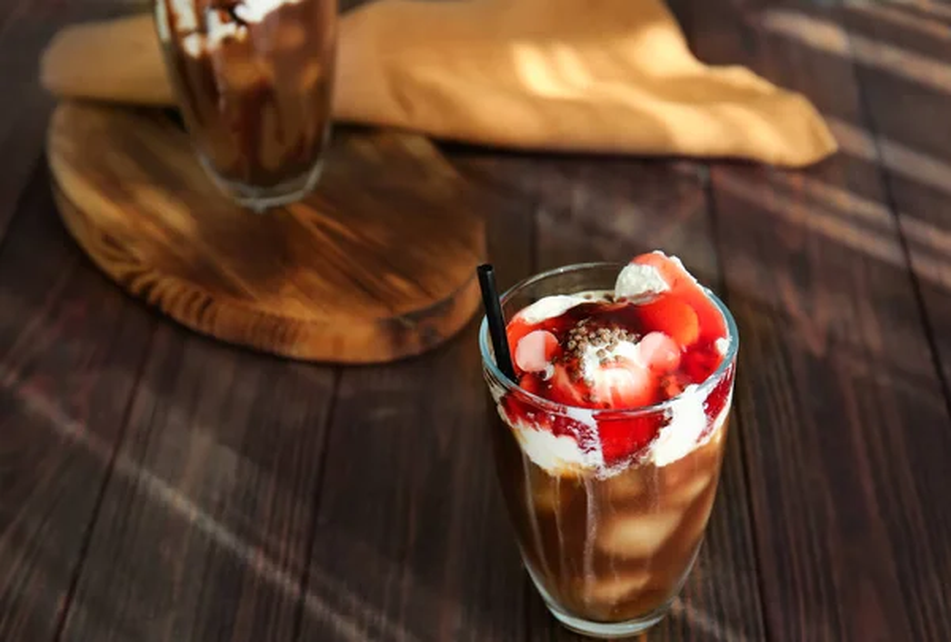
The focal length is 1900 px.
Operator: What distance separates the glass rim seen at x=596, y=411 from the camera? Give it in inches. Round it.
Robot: About 24 in from the camera.
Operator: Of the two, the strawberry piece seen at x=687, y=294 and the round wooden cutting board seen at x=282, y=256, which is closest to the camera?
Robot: Pretty sure it's the strawberry piece.
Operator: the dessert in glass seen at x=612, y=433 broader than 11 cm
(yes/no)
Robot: No.
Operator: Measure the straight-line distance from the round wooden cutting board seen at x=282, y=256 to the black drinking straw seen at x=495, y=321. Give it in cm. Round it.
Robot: roughly 25 cm
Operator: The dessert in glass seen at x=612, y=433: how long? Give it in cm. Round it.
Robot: Somewhere around 12 cm.
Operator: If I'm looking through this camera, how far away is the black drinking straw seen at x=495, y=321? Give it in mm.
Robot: Around 630 mm.
